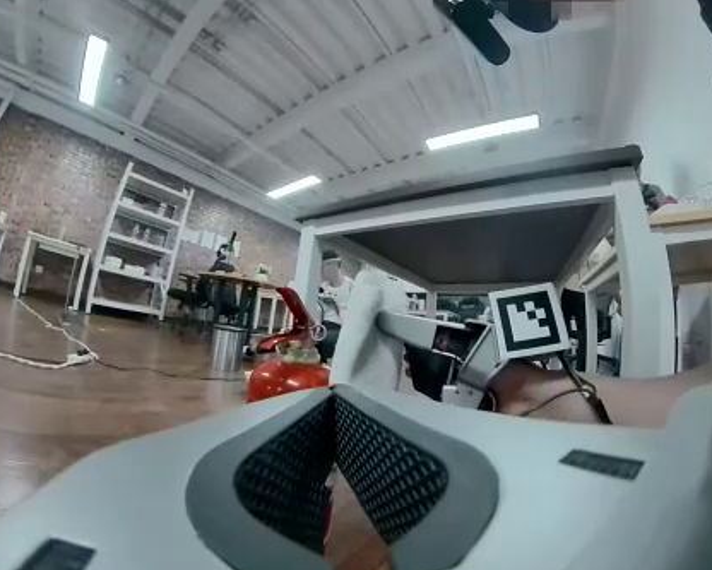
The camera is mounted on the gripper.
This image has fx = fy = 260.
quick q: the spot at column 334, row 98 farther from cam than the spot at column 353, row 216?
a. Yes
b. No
a
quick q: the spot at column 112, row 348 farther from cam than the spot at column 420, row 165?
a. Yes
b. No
b
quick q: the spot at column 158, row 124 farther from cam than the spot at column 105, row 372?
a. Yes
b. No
a
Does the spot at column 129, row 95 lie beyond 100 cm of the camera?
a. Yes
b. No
a
